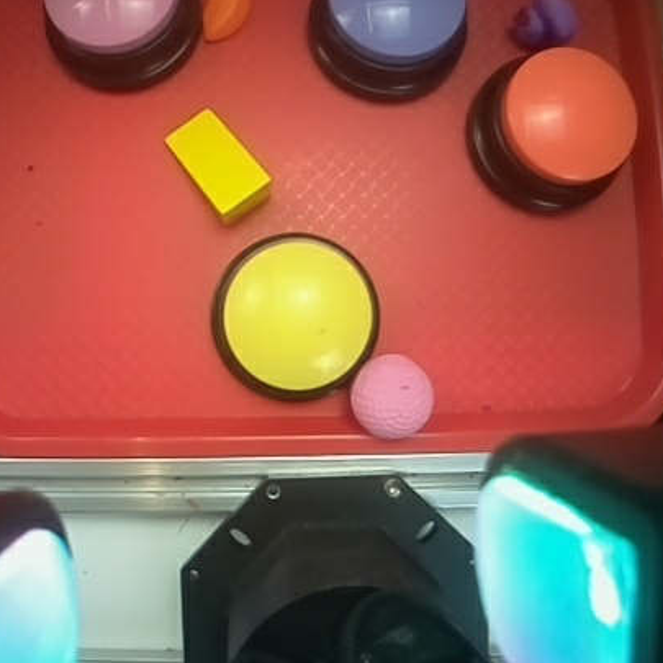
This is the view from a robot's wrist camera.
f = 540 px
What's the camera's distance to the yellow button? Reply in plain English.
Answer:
The camera is separated from the yellow button by 25.5 cm.
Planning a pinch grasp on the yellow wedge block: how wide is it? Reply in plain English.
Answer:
Measured across, the yellow wedge block comes to 3.1 cm.
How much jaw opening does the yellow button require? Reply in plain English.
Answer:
For the yellow button, the width is 8.0 cm.
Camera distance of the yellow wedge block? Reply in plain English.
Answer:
The distance between the lens and the yellow wedge block is 27.4 cm.
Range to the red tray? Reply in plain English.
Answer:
The red tray lies at roughly 28.8 cm from the camera.
